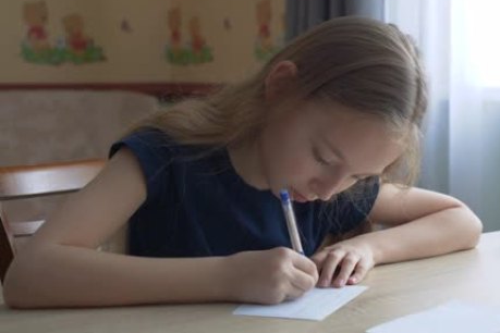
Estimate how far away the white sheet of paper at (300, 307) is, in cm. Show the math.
Endpoints: (232, 311), (349, 302)
Physical span ≈ 12.9 cm
Span in the image = √((349 - 232)² + (311 - 302)²) = 117 px
Focal length ≈ 910 px
Depth = focal length · physical span / span in the image = 910 · 12.9 / 117 = 100.3 cm
